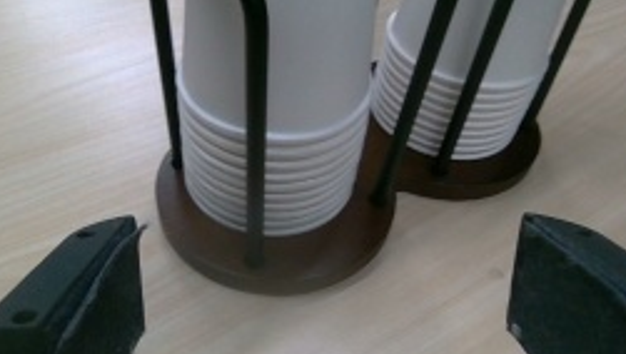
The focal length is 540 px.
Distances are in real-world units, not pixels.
Question: Length of the straight line joining the spot at (415, 290) and the spot at (452, 88)? A rough figure will do. Write numbers in words.
Answer: Three inches.

Question: How far is the spot at (452, 88) from me, looking through this camera? A rough figure will do. Write numbers in words.
Answer: Ten inches.

Question: Along the viewing direction, how far away is the spot at (205, 218)? A rough figure will do. Write numbers in words.
Answer: Nine inches.

Question: How far away does the spot at (185, 118) sit from the point where this was shot? A rough figure will do. Write numbers in words.
Answer: Eight inches.

Question: Distance of the spot at (205, 240) from the lens? A rough figure will do. Write numbers in words.
Answer: Eight inches.

Question: Depth reading at the spot at (170, 317)? A rough figure will do. Write numbers in words.
Answer: Eight inches.

Question: Which sits further from the lens, the spot at (604, 36) or the spot at (415, 290)?
Answer: The spot at (604, 36).

Question: Calculate the distance from the spot at (185, 118) to the spot at (604, 36). A rough figure will do. Write numbers in words.
Answer: Thirteen inches.

